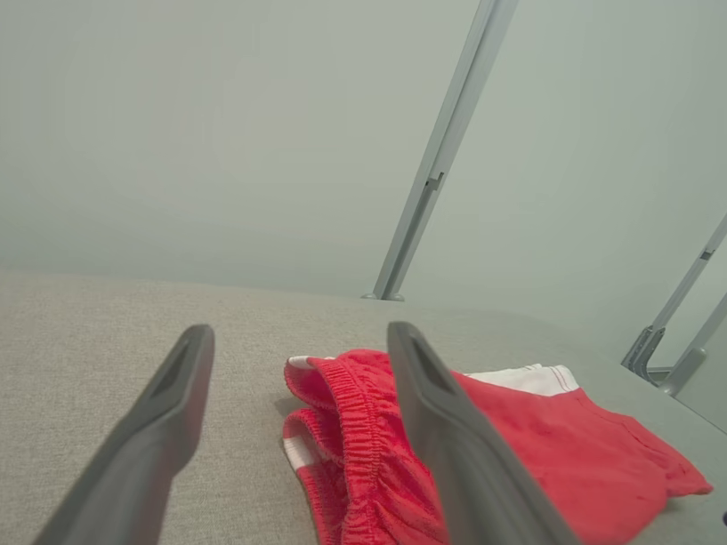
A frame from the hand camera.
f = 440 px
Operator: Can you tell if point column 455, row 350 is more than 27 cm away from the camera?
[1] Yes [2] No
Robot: [1]
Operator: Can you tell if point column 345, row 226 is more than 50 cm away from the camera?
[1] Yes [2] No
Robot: [1]
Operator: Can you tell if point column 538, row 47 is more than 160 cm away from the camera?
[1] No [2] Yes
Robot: [1]
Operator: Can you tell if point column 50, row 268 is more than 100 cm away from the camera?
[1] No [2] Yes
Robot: [1]
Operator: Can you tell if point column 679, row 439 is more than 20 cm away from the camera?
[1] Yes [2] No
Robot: [1]
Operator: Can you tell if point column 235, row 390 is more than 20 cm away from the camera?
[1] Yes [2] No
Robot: [1]
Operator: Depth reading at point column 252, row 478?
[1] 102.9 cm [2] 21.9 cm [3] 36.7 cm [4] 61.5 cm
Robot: [2]
